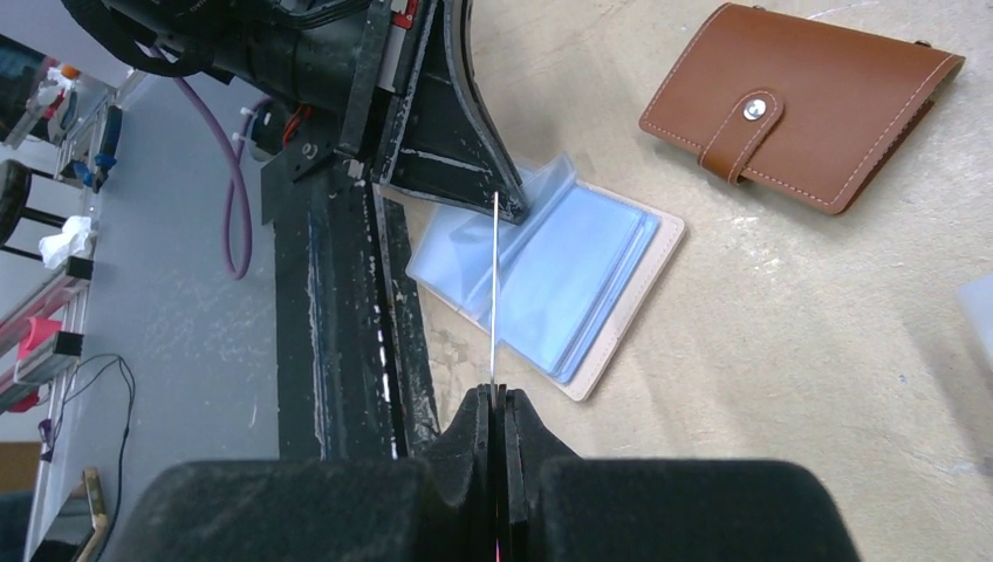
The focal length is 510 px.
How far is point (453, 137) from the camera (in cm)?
26.8
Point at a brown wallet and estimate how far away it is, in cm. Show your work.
Position in the image: (794, 96)
Opposite edges: (673, 67), (904, 136)
Apparent size = √((904 − 673)² + (136 − 67)²) = 241 px
Actual size ≈ 10.4 cm
Distance = focal length × actual size ÷ apparent size = 510 × 10.4 ÷ 241 = 22.0 cm
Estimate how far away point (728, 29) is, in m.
0.242
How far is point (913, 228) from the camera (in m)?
0.200
